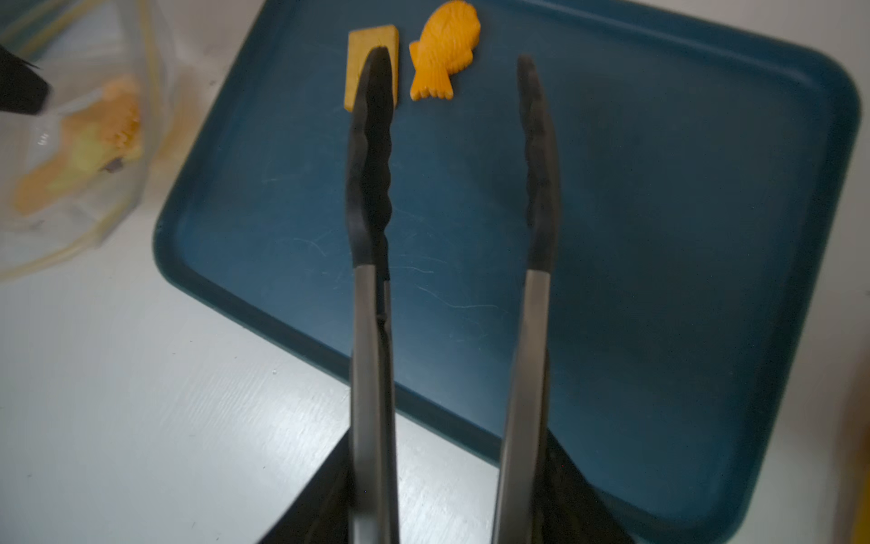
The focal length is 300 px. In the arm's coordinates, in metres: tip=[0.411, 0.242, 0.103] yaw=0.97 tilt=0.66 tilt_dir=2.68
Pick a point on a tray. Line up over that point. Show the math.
Tray: pixel (659, 236)
Spot straight below the gripper: (458, 389)
Error right in the image ≈ 0.117 m
Error up in the image ≈ 0.081 m
Image right, in the arm's axes = (cos(yaw), sin(yaw)) = (cos(0.97), sin(0.97)) = (0.565, 0.825)
Image up, in the arm's axes = (-sin(yaw), cos(yaw)) = (-0.825, 0.565)
Move = error right * image right + error up * image up = 0.117 * (0.565, 0.825) + 0.081 * (-0.825, 0.565) = (-0.001, 0.142) m
Target = tip + move = (0.411, 0.242) + (-0.001, 0.142) = (0.410, 0.384) m
Distance to move = sqrt((-0.001)^2 + 0.142^2) = 0.142 m
Already lined up (within 0.02 m)? 0.142 >= 0.02, so no
